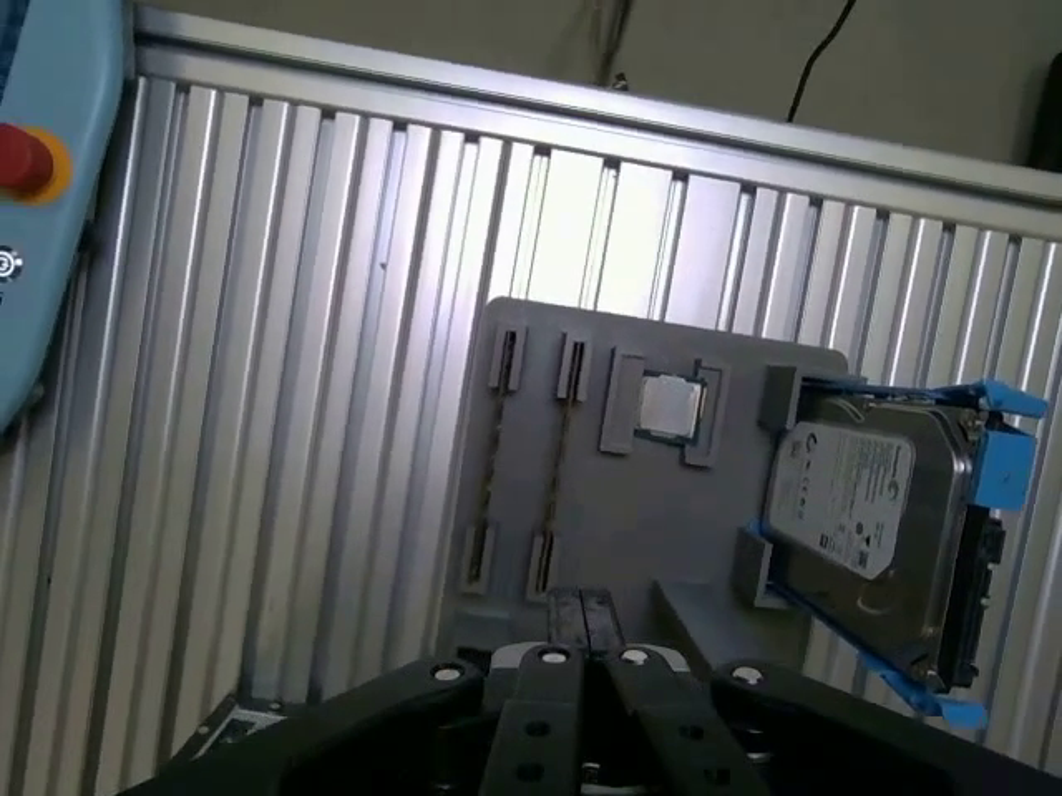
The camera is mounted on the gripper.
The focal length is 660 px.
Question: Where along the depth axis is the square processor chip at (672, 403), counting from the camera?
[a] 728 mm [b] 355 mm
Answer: [b]

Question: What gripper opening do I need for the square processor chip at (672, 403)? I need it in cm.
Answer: 3.1 cm

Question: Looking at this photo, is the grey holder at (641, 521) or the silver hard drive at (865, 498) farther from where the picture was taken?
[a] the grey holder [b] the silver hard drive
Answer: [a]

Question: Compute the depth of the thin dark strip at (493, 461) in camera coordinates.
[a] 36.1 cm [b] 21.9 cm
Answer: [a]

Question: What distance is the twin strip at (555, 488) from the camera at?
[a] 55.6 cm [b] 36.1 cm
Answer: [b]

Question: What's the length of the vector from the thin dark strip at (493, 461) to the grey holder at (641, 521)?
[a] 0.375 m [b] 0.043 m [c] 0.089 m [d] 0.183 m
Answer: [c]

